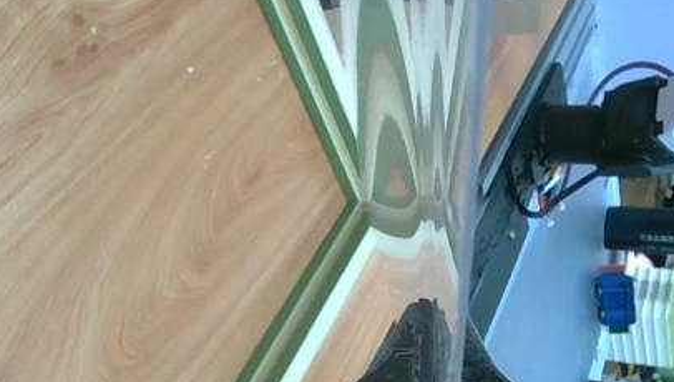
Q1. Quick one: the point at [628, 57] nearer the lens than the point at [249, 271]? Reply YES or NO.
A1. NO

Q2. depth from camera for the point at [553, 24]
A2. about 79.4cm

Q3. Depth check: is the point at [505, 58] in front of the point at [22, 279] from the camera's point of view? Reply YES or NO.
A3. NO

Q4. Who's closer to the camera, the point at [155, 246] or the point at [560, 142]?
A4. the point at [155, 246]

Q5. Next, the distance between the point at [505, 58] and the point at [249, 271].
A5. about 39.5cm

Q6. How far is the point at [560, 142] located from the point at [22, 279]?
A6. about 57.1cm

